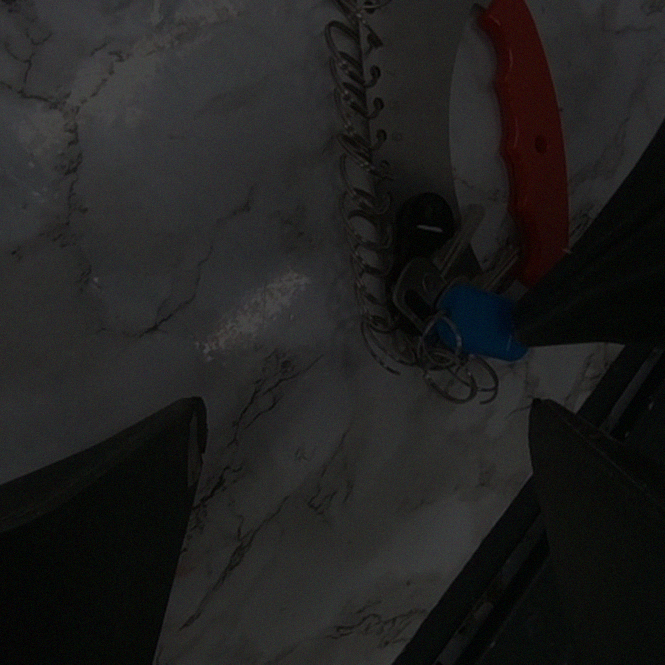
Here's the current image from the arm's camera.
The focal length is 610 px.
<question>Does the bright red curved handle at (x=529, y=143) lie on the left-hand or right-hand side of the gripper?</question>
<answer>right</answer>
